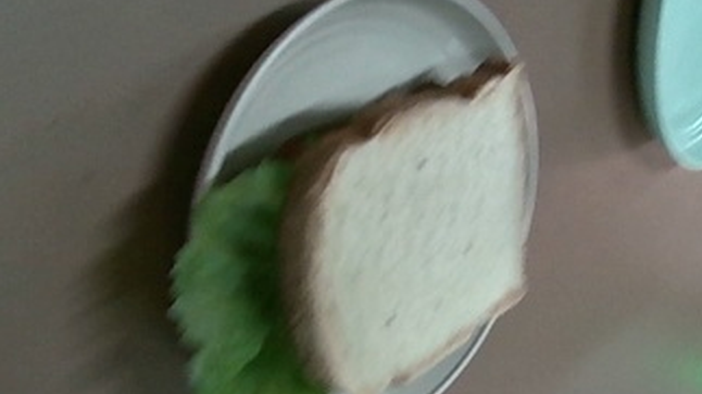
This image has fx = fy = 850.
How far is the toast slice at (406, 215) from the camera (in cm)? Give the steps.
Actual span ≈ 11.3 cm
Edges: (406, 92), (406, 382)
Apparent span = 382 - 92 = 290 px
Depth = focal length * actual span / apparent span = 850 * 11.3 / 290 = 33.1 cm
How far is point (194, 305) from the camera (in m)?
0.278
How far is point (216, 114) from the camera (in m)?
0.309
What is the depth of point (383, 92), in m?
0.362
